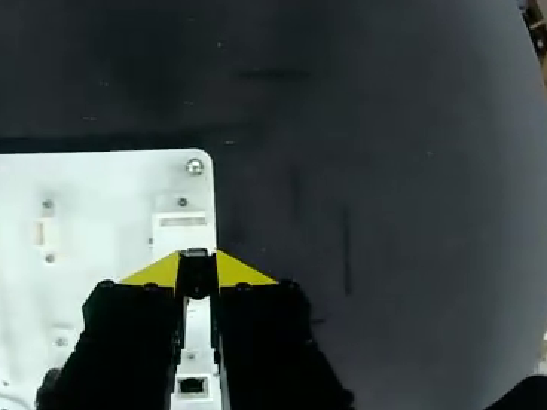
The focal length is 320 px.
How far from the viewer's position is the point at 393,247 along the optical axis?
8.10 inches

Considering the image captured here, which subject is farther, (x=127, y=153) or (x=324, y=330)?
(x=324, y=330)

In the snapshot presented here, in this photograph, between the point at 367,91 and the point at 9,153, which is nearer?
the point at 9,153

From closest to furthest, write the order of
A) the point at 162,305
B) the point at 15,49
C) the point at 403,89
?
the point at 162,305 → the point at 15,49 → the point at 403,89

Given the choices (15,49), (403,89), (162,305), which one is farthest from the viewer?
(403,89)

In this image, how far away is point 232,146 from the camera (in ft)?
0.578

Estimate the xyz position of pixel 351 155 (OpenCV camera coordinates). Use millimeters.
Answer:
(51, -30, 196)

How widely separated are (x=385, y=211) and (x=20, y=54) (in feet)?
0.876

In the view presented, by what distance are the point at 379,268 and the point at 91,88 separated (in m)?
0.216

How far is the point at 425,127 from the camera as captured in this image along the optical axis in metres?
0.215

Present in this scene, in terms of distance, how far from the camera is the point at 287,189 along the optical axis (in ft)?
0.607

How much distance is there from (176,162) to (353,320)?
15.2 cm

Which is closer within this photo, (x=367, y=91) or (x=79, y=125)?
(x=79, y=125)

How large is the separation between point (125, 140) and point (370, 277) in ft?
0.577

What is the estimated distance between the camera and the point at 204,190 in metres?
0.167

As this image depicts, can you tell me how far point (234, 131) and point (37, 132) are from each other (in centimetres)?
12.0

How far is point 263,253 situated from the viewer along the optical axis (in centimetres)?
18.1

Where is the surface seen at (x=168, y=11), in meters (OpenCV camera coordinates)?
(-0.064, -0.123, 0.164)

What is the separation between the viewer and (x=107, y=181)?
15.5 centimetres

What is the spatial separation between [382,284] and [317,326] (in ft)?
0.171

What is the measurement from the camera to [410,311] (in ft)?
0.697

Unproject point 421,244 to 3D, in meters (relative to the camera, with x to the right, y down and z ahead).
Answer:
(0.109, 0.033, 0.213)

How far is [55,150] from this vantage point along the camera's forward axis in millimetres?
148
